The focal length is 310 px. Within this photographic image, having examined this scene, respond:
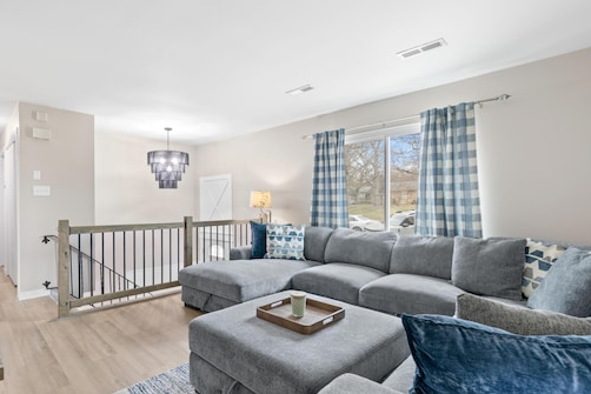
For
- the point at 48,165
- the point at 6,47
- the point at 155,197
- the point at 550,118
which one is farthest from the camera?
the point at 155,197

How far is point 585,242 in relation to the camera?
9.15 ft

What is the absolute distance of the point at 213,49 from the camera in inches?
98.0

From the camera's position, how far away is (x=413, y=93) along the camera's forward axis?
12.1 ft

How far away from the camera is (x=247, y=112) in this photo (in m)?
4.25

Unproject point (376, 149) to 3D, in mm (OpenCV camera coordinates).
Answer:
(1000, -595, 4063)

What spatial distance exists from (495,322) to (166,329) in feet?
8.66

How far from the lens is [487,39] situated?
8.49 feet

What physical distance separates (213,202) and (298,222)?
2211 millimetres

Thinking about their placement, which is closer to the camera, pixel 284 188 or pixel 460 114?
pixel 460 114

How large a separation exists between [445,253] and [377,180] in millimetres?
1307

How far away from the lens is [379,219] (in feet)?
13.1

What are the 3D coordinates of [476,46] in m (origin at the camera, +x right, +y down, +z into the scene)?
(1.44, -1.22, 2.69)

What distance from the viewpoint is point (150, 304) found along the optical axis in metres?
3.33

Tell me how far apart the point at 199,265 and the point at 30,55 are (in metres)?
2.45

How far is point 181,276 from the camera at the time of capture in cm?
325

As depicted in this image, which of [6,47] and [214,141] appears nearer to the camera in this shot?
[6,47]

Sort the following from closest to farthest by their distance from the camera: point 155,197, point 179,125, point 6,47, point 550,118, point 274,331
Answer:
point 274,331, point 6,47, point 550,118, point 179,125, point 155,197

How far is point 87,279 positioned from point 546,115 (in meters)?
5.80

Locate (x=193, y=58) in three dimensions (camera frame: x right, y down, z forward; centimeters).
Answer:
(-90, -120, 261)

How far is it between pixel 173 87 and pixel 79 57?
3.02 ft

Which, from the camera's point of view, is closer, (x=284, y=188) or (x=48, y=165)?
(x=48, y=165)

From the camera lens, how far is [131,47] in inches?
93.5
